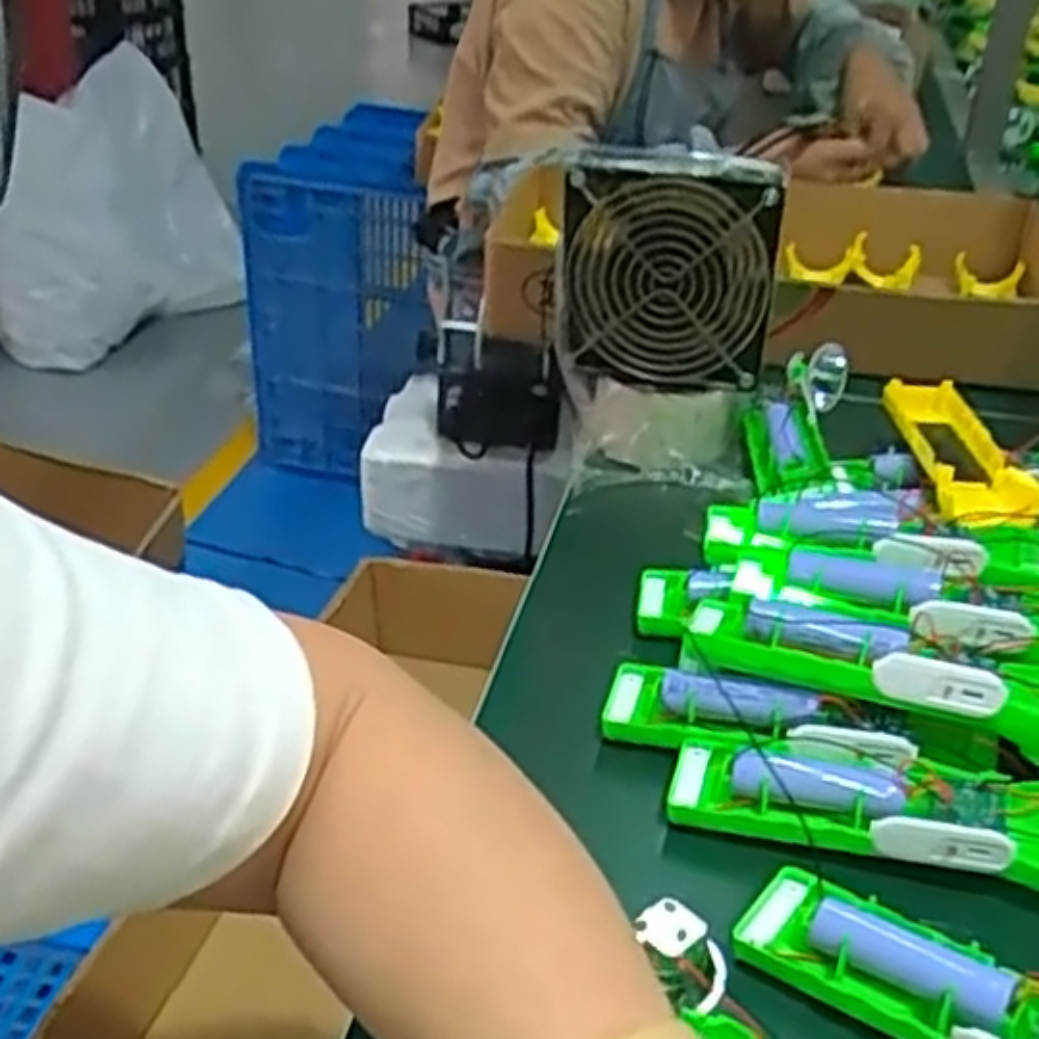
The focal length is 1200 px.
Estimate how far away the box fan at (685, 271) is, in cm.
69.1
